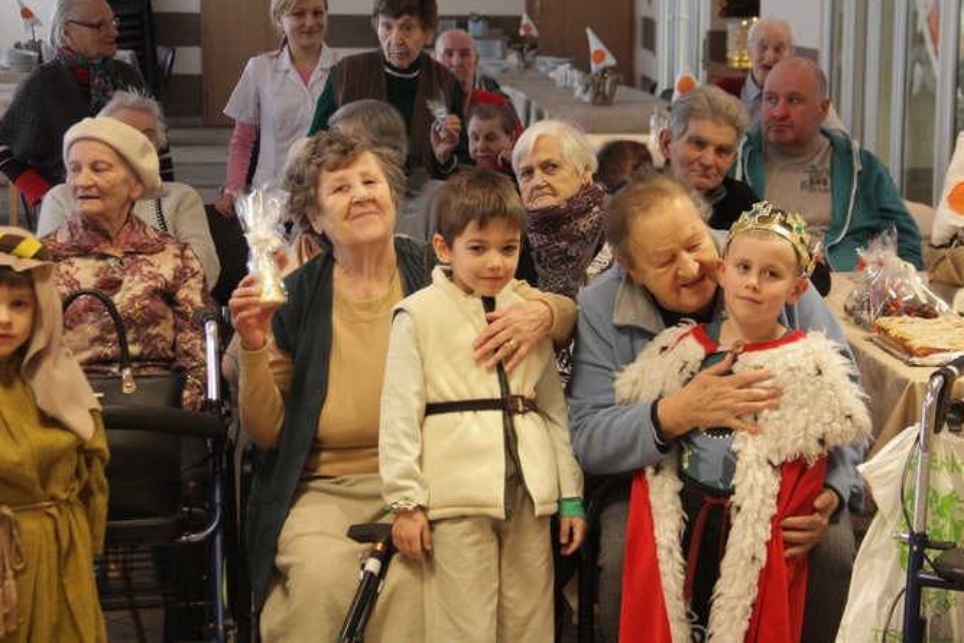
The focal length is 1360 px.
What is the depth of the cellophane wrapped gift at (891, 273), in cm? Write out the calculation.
Endpoints: (885, 229), (946, 315)
Actual size ≈ 27.0 cm
Apparent size = √((946 - 885)² + (315 - 229)²) = 105 px
Depth = focal length × actual size / apparent size = 1360 × 27.0 / 105 = 349.7 cm
